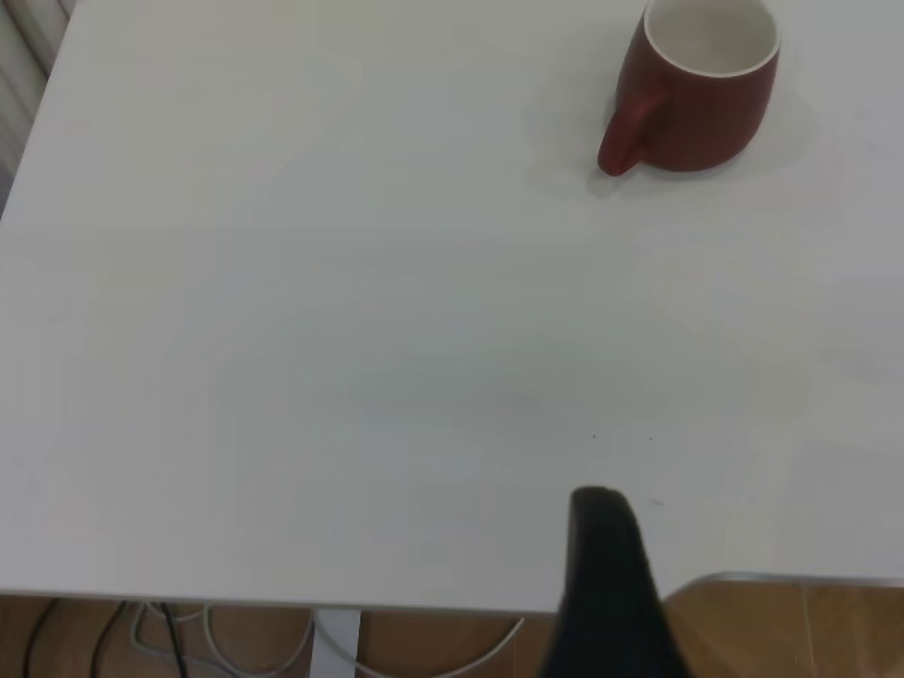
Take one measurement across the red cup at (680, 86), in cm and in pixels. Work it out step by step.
Physical size: about 8.9 cm
Edges: (621, 70), (764, 109)
Apparent size = sqrt((764 - 621)^2 + (109 - 70)^2) = 148 px
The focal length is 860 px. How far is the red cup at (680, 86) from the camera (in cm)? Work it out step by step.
Depth = focal length * physical size / apparent size = 860 * 8.9 / 148 = 51.7 cm
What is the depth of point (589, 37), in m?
0.611
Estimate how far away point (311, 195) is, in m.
0.558
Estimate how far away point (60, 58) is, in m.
0.610
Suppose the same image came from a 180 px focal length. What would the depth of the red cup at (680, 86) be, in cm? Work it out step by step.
Depth = focal length * physical size / apparent size = 180 * 8.9 / 148 = 10.8 cm
